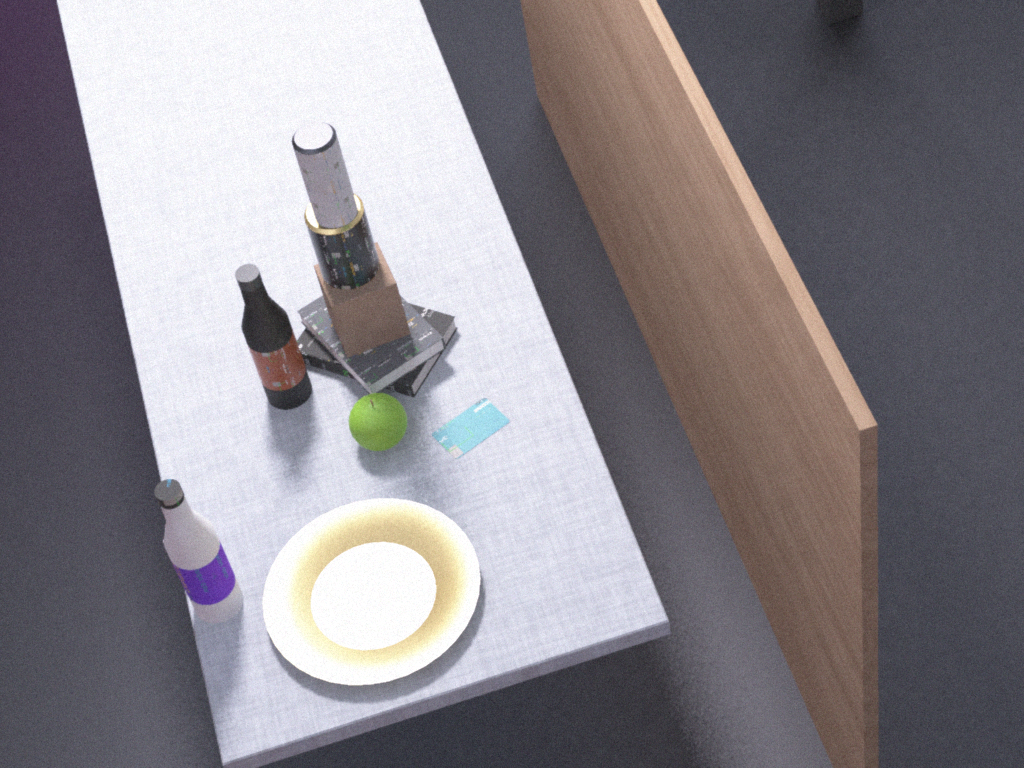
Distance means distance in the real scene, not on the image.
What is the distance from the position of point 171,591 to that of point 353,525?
0.944m

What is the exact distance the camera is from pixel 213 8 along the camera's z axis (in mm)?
3162

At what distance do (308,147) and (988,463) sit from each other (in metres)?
1.408

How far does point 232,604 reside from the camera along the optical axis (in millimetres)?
2435

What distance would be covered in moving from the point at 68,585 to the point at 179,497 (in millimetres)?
1176

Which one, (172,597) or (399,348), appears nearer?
(399,348)

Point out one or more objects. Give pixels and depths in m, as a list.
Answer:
- can (325, 174): 2.395 m
- card (470, 428): 2.577 m

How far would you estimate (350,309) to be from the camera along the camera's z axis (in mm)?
2556

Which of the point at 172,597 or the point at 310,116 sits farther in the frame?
the point at 172,597

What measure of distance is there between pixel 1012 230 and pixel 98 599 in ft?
5.515

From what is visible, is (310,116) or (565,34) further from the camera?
(565,34)

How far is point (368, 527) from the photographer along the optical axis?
2.491 m

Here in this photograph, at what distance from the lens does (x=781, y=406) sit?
100.18 inches

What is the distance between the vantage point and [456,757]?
3085 mm

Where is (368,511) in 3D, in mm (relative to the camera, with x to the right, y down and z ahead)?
(-174, 155, 2500)

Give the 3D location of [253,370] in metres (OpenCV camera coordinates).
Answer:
(-0.338, -0.018, 2.689)

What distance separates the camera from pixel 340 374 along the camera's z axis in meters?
2.662

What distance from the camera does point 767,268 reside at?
2376 millimetres
